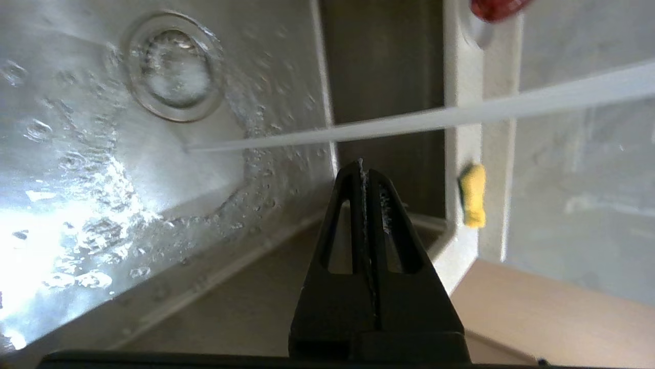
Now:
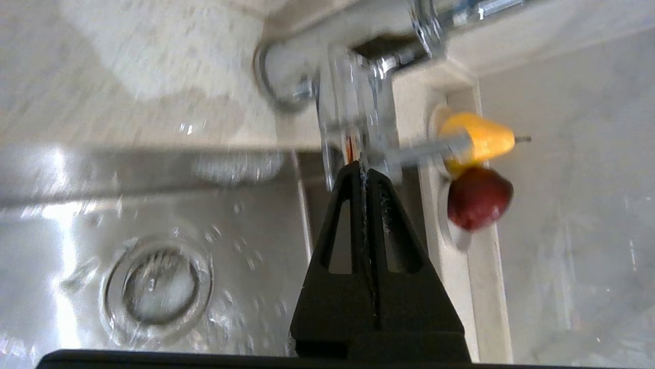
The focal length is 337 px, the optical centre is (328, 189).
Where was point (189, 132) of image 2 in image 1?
out of view
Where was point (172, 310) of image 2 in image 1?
[191, 95]
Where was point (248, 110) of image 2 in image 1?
out of view
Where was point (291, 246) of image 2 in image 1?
[303, 52]
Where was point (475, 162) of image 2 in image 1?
out of view
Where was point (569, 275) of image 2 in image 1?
[589, 74]
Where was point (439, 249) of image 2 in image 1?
[457, 42]
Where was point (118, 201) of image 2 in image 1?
out of view
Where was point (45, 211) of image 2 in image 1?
out of view
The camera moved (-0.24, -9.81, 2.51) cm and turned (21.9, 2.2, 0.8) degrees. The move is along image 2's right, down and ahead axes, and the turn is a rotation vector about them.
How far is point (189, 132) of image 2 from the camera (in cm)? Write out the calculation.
In image 1: out of view, so can't triangulate
Estimated depth ~ 19.8 cm
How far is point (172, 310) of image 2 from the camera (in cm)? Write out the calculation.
In image 1: (191, 95)
Lens distortion: small
Corrected for the turn = (191, 95) rotated by (-21.9, -2.2, -0.8) degrees = (180, 228)
Parallax in y = 228 - 310 = -82 px
Pixels from centre = 228 - 189 = 39 px
Depth = (focal length * move down - pixels from centre * move ahead) / parallax = (337 * (-9.81) - 39 * 2.51) / (-82) = (-3305.97 - 97.89) / (-82) = -3403.86 / (-82) = 41.5 cm
